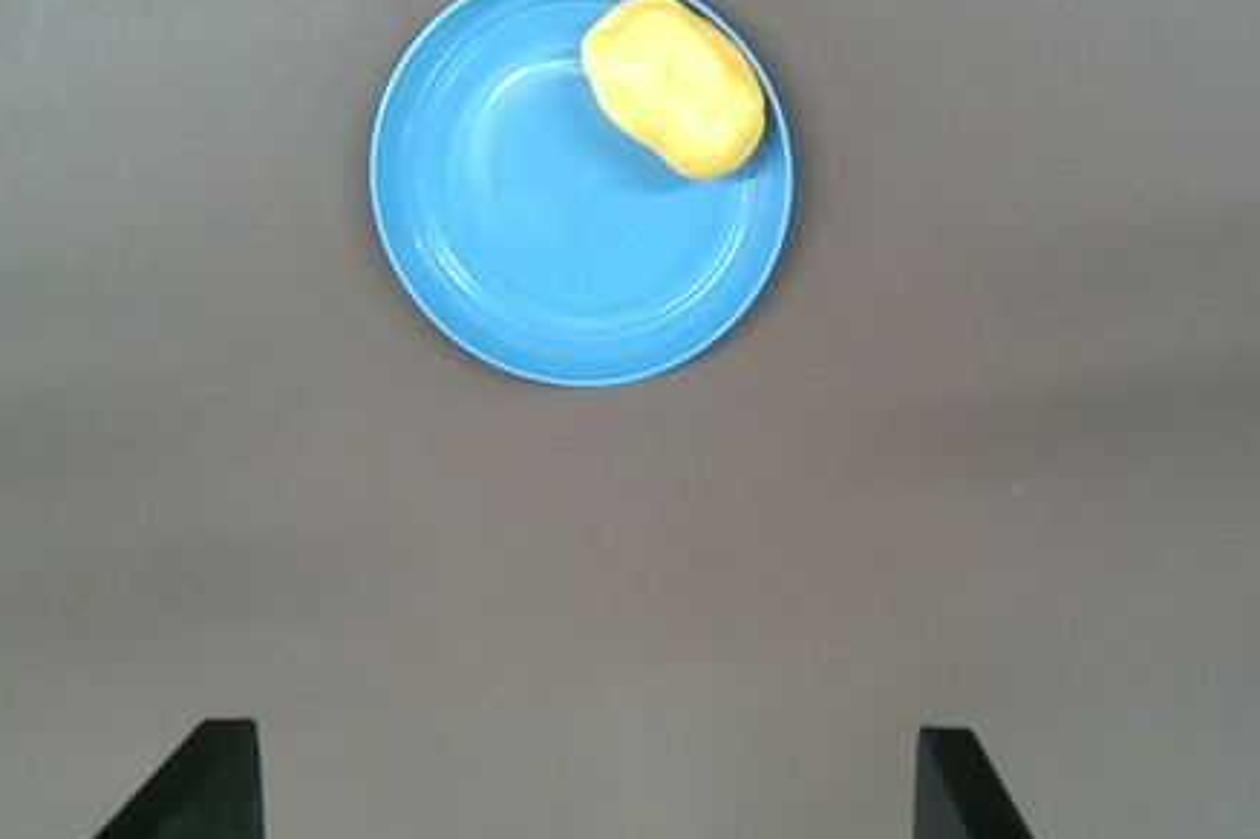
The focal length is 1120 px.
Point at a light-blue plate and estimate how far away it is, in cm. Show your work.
Position in the image: (546, 240)
Opposite edges: (370, 174), (791, 174)
Span in the image = 791 − 370 = 421 px
Real span ≈ 20.2 cm
Depth = focal length × real span / span in the image = 1120 × 20.2 / 421 = 53.7 cm
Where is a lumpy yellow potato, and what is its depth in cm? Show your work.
Position in the image: (670, 73)
Opposite edges: (598, 23), (756, 144)
Span in the image = √((756 − 598)² + (144 − 23)²) = 199 px
Real span ≈ 8.7 cm
Depth = focal length × real span / span in the image = 1120 × 8.7 / 199 = 49.0 cm
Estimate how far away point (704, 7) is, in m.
0.512
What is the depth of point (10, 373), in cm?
57.8
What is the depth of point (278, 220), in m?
0.557
